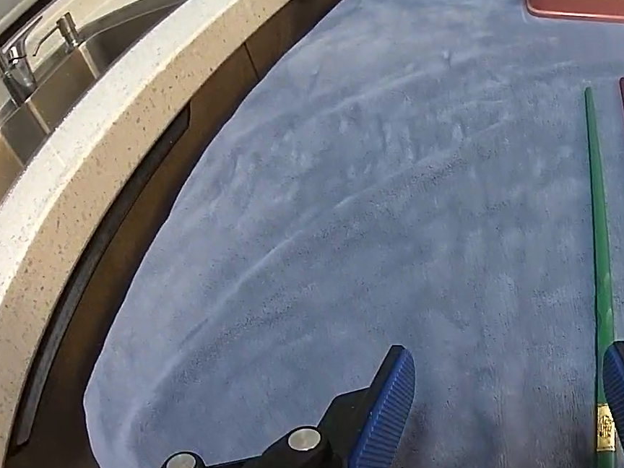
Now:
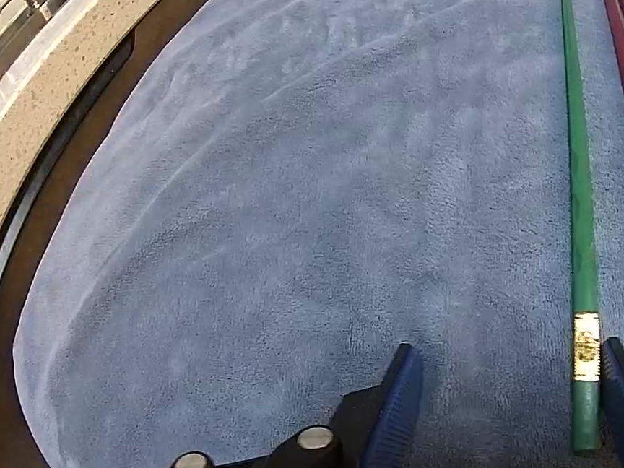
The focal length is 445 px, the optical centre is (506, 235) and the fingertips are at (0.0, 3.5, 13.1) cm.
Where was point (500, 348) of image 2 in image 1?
[540, 426]
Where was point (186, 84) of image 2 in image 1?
[253, 173]
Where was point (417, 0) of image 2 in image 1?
[462, 113]
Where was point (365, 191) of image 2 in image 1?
[432, 300]
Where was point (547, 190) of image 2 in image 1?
[576, 303]
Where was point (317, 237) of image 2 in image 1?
[394, 335]
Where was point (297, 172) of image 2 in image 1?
[372, 278]
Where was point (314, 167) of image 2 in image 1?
[386, 275]
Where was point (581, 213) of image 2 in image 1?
[603, 320]
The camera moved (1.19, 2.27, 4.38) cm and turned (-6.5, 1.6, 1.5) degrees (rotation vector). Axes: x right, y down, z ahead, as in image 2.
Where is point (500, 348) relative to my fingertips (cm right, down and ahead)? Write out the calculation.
Match in image 1: (540, 426)
Lens distortion: too large to triangulate
Depth by eye ≈ 12.3 cm
Right of the camera = (x - centre x) · depth / focal length = (500 - 506) · 12.3 / 445 = -0.2 cm
Down from the camera = (y - centre y) · depth / focal length = (348 - 235) · 12.3 / 445 = 3.1 cm
From the fingertips = (right, down, depth) - fingertips = (-0.2, 3.1, 12.3) - (0.0, 3.5, 13.1) = (-0.2, -0.4, -0.8) cm
Would the fingertips close on that exact spot? yes
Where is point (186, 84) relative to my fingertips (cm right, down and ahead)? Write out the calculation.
Match in image 1: (253, 173)
Lens distortion: too large to triangulate
Depth by eye ≈ 19.1 cm
Right of the camera ≈ -17.9 cm
Down from the camera ≈ -8.5 cm
From the fingertips = (right, down, depth) - fingertips = (-17.9, -8.5, 19.1) - (0.0, 3.5, 13.1) = (-17.9, -12.0, 6.0) cm
Would the fingertips close on that exact spot? no
